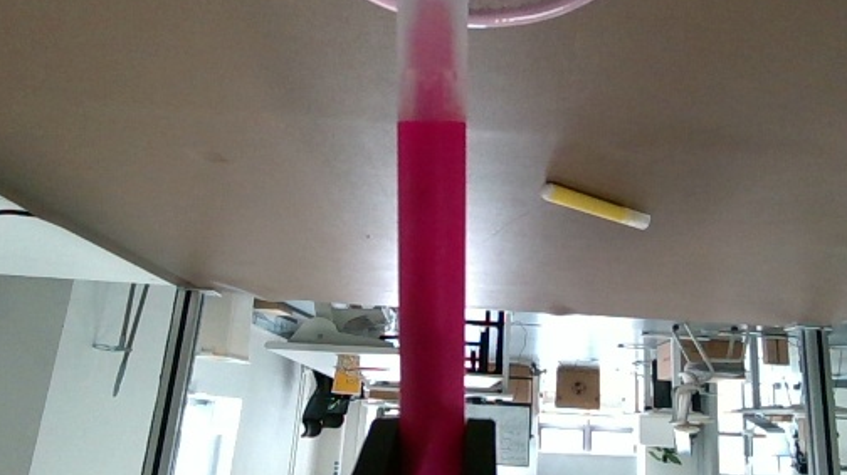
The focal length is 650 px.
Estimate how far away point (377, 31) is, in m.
0.373
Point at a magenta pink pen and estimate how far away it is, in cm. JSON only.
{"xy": [429, 323], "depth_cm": 13.4}
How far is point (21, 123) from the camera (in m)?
0.522
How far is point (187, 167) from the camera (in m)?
0.598
